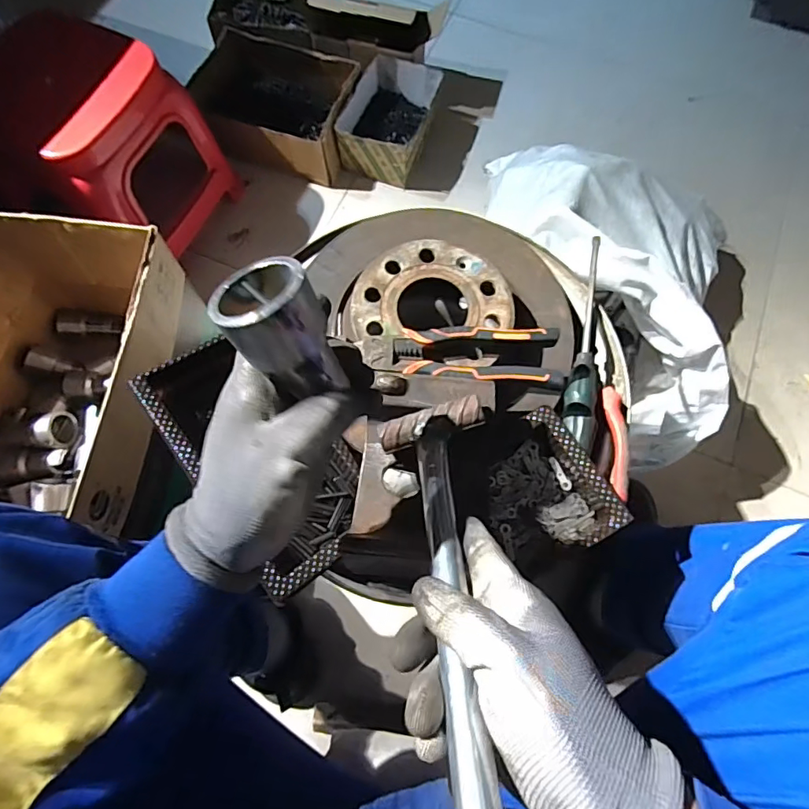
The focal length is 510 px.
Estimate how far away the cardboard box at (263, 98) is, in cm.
93.2
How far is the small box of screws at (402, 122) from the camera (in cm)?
98.0
